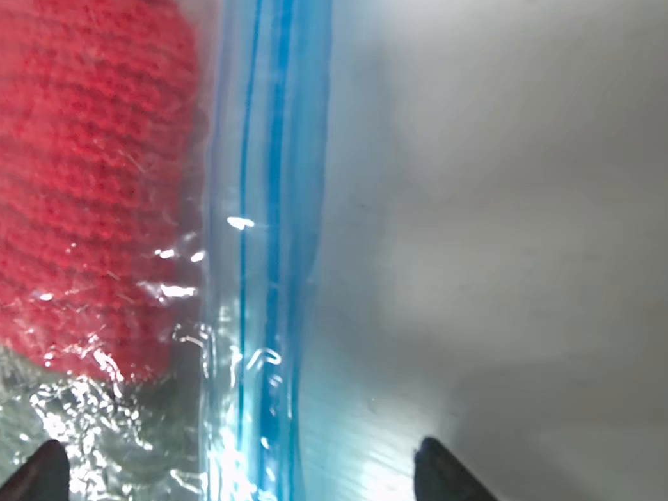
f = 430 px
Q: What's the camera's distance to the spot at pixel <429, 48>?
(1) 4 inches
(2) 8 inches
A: (1) 4 inches
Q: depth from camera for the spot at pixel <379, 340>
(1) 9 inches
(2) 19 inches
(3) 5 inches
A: (3) 5 inches
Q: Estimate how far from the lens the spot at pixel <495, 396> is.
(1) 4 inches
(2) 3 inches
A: (1) 4 inches
